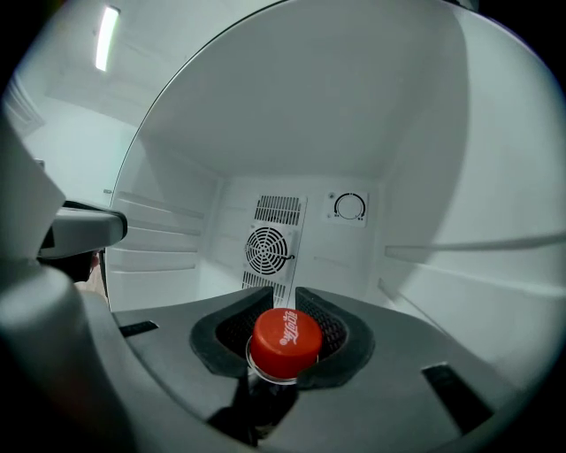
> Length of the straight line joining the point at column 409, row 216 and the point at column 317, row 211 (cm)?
14.4 cm
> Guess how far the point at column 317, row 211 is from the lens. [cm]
23.9 cm
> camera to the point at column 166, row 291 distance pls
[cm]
25.0 cm
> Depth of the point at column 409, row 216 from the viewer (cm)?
12.4 cm
